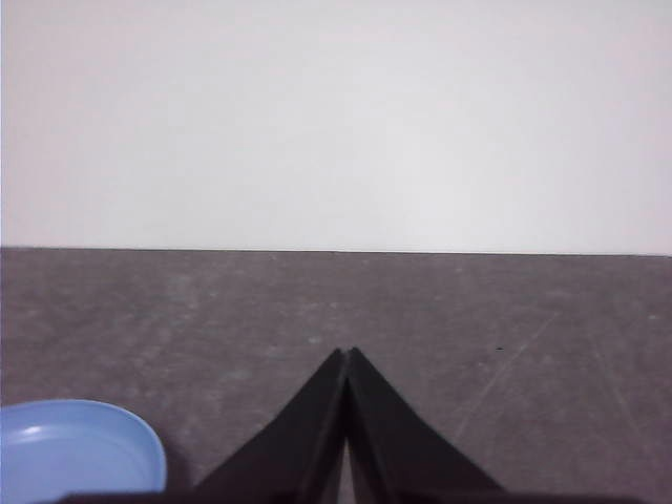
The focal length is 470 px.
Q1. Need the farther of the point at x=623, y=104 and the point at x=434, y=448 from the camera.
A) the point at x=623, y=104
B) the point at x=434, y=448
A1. A

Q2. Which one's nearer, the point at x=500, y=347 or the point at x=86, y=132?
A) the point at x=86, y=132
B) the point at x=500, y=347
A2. B

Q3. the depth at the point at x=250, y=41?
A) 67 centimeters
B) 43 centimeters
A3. A

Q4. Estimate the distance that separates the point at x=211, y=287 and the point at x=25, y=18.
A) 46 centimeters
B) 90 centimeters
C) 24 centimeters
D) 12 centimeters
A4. A

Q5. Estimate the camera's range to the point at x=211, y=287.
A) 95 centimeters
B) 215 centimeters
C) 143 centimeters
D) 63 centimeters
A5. D

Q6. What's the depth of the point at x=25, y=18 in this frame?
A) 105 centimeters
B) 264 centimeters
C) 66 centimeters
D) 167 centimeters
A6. C

